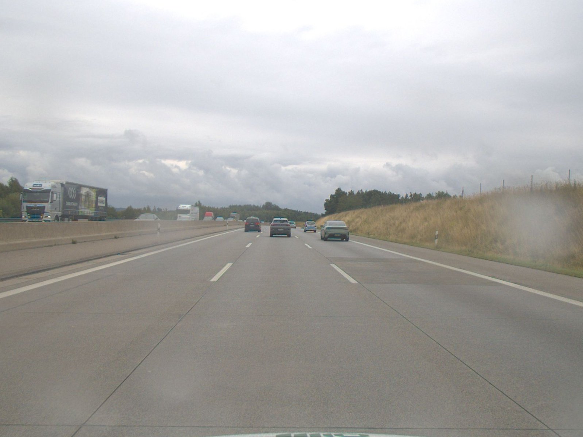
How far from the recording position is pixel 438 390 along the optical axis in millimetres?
5370

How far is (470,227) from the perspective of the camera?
41253 mm

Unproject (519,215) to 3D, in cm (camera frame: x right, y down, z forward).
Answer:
(1399, -19, 3618)

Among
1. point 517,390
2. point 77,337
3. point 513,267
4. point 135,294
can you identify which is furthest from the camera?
point 513,267

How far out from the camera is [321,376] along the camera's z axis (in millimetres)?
5797

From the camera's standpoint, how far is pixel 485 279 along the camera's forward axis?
15.8 m

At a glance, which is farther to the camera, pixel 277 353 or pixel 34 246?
pixel 34 246

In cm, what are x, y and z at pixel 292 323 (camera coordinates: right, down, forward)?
(1, 150, 878)

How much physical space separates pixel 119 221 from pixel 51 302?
23.2 metres

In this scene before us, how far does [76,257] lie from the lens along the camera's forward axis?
67.3 ft

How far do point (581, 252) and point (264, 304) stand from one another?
61.7ft

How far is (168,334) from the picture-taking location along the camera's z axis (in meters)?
7.75

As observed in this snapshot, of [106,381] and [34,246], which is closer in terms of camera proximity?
[106,381]

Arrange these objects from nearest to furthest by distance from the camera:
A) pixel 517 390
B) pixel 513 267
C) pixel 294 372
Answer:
pixel 517 390 < pixel 294 372 < pixel 513 267

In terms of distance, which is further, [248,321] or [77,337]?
[248,321]

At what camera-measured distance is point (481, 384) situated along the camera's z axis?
550 centimetres

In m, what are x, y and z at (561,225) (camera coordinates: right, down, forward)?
(13.17, 0.34, 28.68)

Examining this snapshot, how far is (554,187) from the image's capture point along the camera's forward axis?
3677cm

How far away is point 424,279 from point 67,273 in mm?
9423

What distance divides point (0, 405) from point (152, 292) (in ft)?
23.7

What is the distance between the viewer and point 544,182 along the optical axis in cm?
3736

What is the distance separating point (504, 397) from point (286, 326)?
3837mm

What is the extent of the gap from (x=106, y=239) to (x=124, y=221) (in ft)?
13.8
